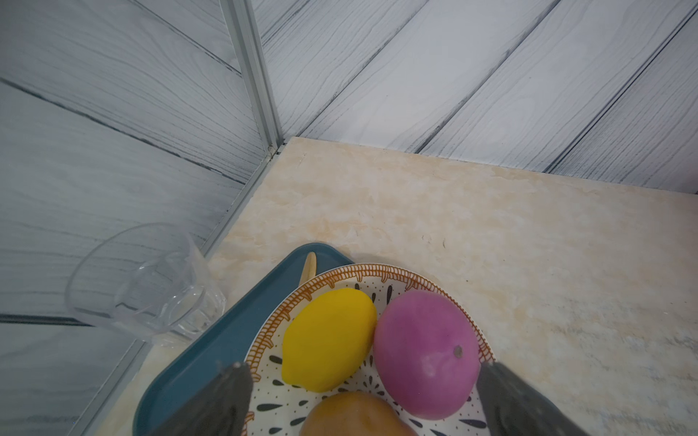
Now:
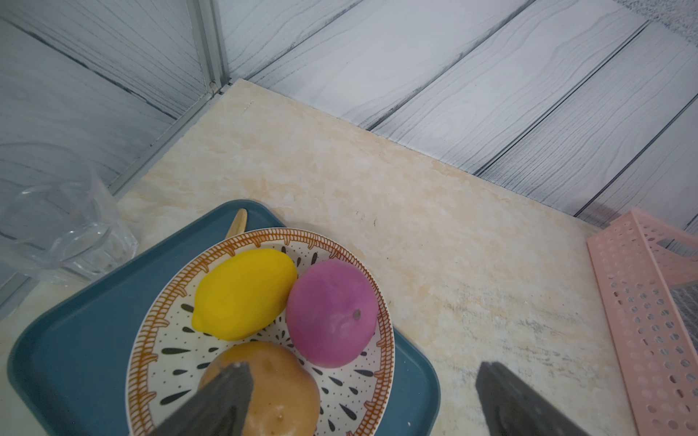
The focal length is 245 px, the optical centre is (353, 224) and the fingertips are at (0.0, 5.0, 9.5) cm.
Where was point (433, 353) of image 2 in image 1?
[553, 392]
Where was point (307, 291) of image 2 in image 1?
[395, 330]
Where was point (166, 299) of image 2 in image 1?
[256, 352]
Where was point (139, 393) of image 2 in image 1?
out of view
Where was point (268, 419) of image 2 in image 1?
out of view
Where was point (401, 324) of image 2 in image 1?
[501, 357]
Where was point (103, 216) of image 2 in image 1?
[198, 278]
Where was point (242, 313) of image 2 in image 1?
[329, 361]
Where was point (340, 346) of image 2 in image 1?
[444, 391]
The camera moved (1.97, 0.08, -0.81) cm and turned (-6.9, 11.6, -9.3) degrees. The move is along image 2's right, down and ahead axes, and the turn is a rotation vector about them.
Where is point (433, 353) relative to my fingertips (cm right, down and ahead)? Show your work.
In image 1: (553, 392)
Lens distortion: small, but non-square pixels can throw off triangulation
Depth ≈ 27.4 cm
Right of the camera ≈ 8.9 cm
Down from the camera ≈ 13.5 cm
Offset = (right, down, depth) - fingertips = (8.9, 13.5, 27.4) - (0.0, 5.0, 9.5) = (8.9, 8.5, 17.9) cm
Would the fingertips close on that exact spot? no
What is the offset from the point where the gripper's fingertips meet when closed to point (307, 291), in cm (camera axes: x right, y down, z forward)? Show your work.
In image 1: (395, 330)
Lens distortion: small, but non-square pixels can throw off triangulation
Depth ≈ 19.5 cm
Right of the camera ≈ -3.7 cm
Down from the camera ≈ 5.0 cm
Offset = (right, down, depth) - fingertips = (-3.7, 5.0, 19.5) - (0.0, 5.0, 9.5) = (-3.7, 0.0, 10.0) cm
Would the fingertips close on that exact spot? no
